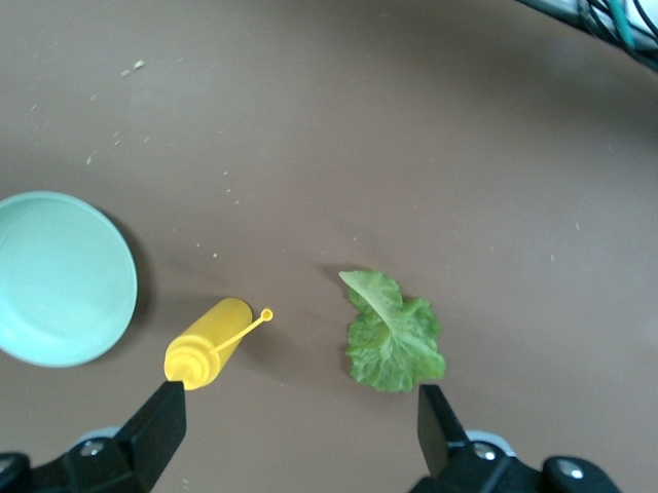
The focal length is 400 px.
(1) To avoid crossing, the arm entering from the image's right edge should take which object, the leaf or the yellow bottle at (197,354)?
Solution: the leaf
(2) Shifting the gripper to the camera's left: is that moving closer to the leaf?
Solution: no
(3) If the yellow bottle at (197,354) were shoved to the left across the picture, would it head toward the middle or the edge?
Solution: the edge
